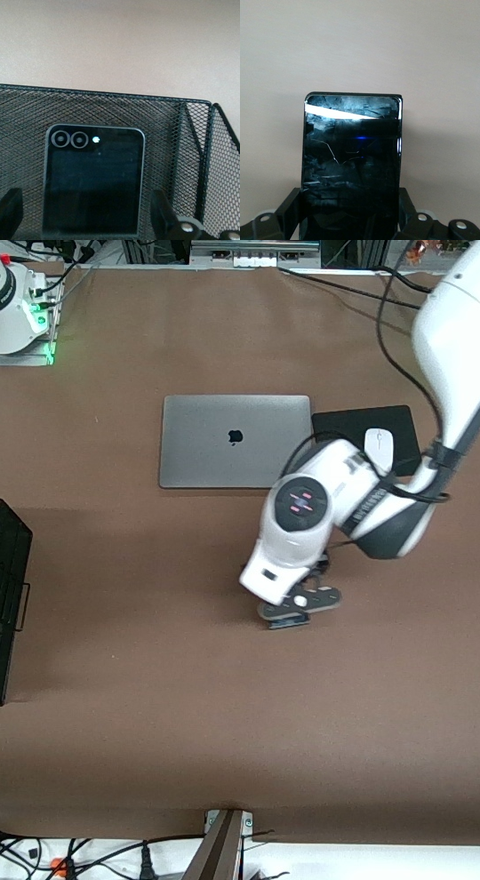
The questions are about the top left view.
- What is the depth value of the small black phone seen at (x=92, y=181)? Give it in inches.
- 6.5 in.
- What would you say the width of the small black phone seen at (x=92, y=181) is? Give it in inches.
- 2.8 in.
